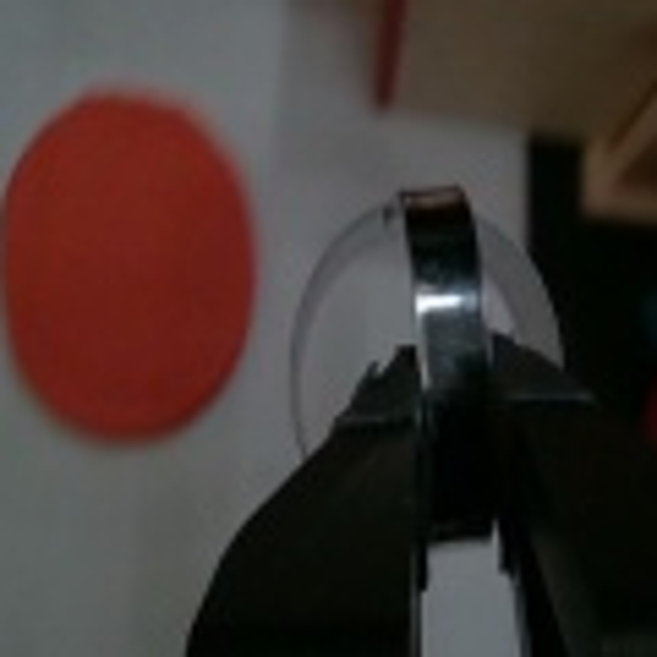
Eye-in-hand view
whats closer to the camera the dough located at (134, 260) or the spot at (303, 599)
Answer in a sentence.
The nearer to the camera, of the dough located at (134, 260) and the spot at (303, 599), is the spot at (303, 599).
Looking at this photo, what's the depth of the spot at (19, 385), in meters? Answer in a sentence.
In this image, the depth of the spot at (19, 385) is roughly 0.312 meters.
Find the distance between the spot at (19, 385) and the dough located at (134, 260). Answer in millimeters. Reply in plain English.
Straight-line distance, the spot at (19, 385) to the dough located at (134, 260): 51 millimeters.
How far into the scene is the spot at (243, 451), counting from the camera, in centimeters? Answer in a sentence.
The estimated depth of the spot at (243, 451) from the camera is 31.2 centimeters.
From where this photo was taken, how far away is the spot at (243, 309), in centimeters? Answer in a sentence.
The range from the camera to the spot at (243, 309) is 31.3 centimeters.
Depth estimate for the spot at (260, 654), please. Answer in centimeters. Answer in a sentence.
The estimated depth of the spot at (260, 654) from the camera is 7.3 centimeters.
